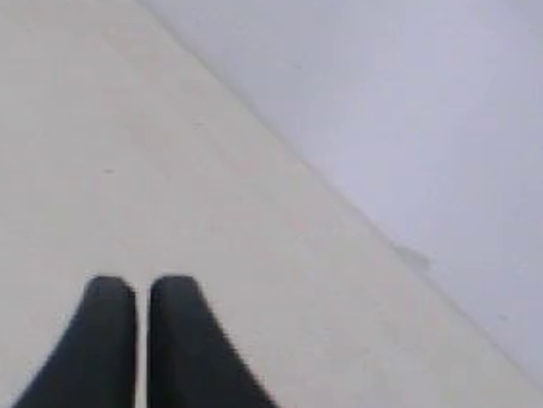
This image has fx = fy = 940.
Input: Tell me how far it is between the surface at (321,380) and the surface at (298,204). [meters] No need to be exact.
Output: 0.13m
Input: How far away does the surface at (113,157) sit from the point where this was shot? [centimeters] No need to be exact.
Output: 55cm
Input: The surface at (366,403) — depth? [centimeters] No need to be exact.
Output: 51cm
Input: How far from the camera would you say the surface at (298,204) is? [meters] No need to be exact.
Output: 0.61m
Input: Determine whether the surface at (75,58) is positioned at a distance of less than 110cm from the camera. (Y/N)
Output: Y
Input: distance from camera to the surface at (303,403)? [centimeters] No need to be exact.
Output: 49cm
